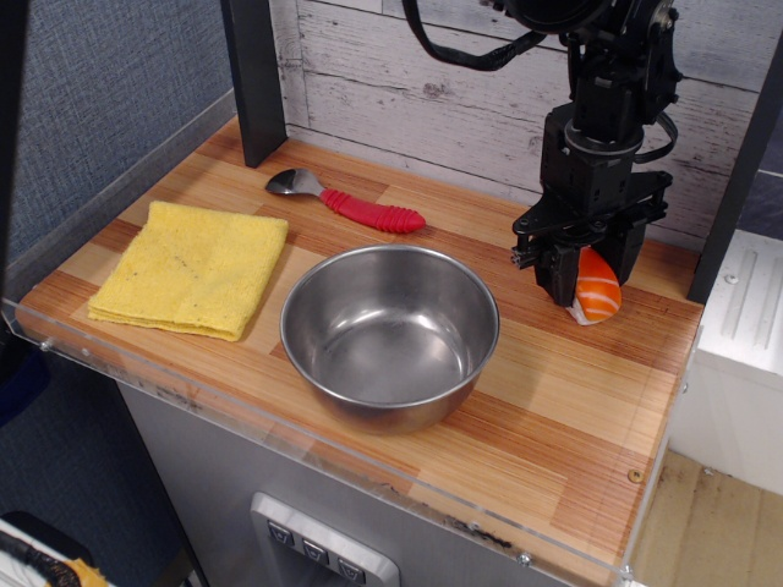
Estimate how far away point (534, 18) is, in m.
0.286
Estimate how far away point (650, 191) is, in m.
0.424
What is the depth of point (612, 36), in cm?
31.3
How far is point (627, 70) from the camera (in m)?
0.367
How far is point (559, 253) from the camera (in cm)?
41.6
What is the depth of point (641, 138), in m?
0.382
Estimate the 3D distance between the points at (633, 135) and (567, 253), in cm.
7.3
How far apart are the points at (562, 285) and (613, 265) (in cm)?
4.8
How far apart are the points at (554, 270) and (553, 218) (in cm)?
3.2
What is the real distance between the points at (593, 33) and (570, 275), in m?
0.156
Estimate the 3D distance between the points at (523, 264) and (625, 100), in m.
0.106
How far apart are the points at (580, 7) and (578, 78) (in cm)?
9.9
